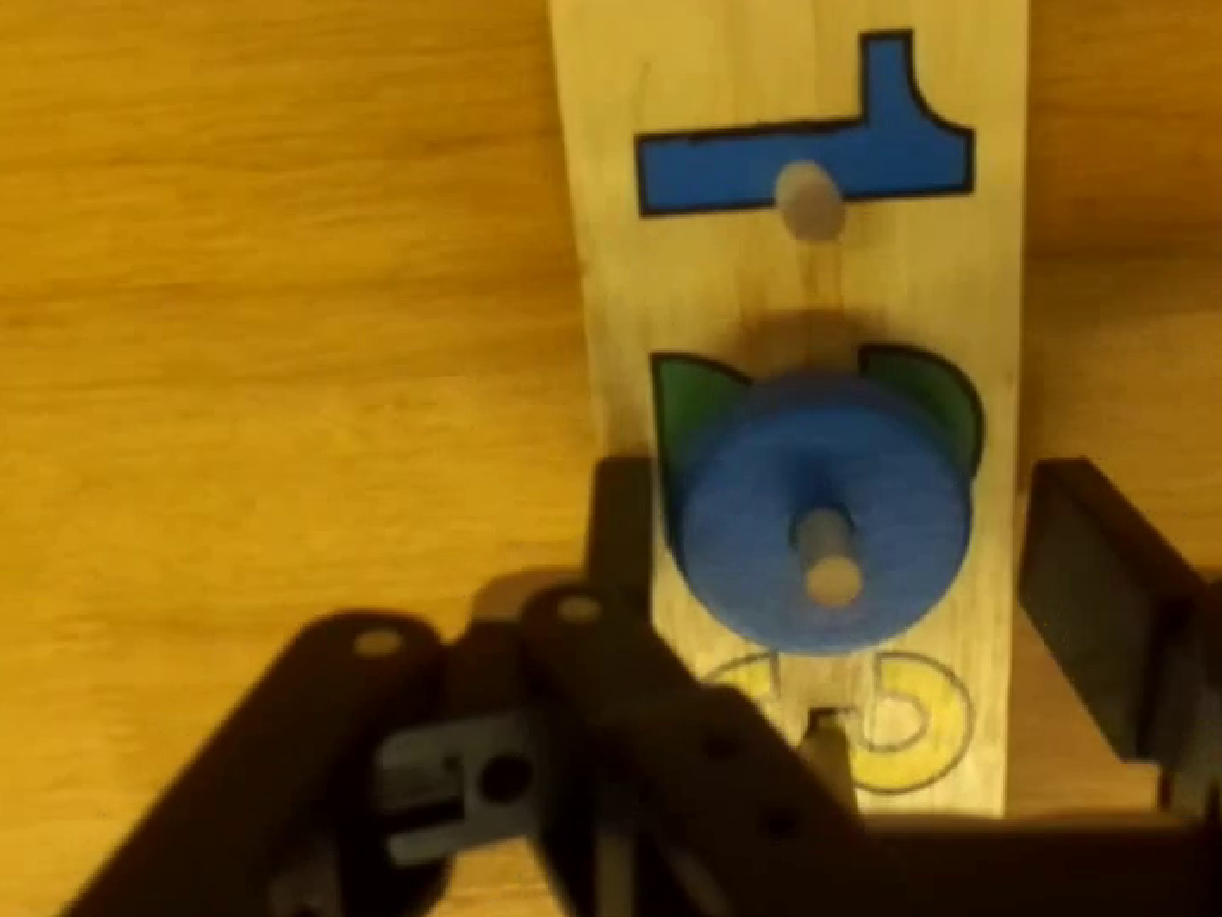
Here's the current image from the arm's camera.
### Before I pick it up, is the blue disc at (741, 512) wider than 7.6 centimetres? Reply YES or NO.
NO.

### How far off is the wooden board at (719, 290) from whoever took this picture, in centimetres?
15.6 centimetres.

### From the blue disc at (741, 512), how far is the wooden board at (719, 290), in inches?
1.1 inches.

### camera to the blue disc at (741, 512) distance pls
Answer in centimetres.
15.4 centimetres.

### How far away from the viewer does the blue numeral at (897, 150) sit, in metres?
0.149 metres.

